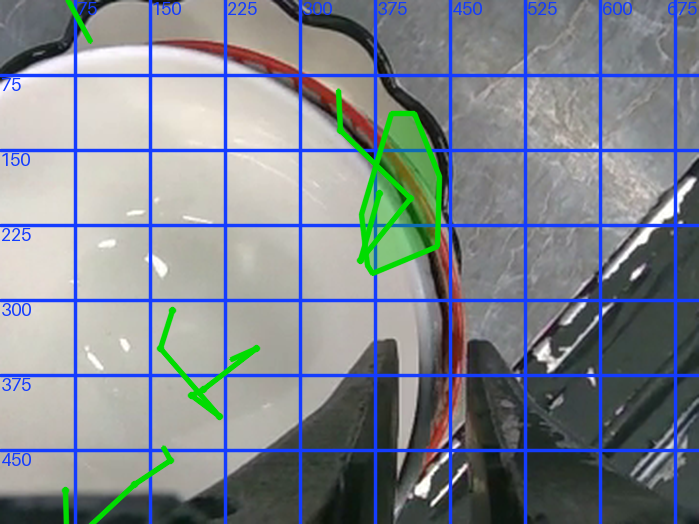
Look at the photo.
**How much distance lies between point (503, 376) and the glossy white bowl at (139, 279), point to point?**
3.3in

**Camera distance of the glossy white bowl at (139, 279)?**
6.5in

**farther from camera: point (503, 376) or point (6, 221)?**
point (6, 221)

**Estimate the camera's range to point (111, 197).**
6.1in

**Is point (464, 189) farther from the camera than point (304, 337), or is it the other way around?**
point (464, 189)

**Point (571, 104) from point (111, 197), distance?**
6.3in

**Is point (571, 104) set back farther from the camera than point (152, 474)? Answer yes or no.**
yes

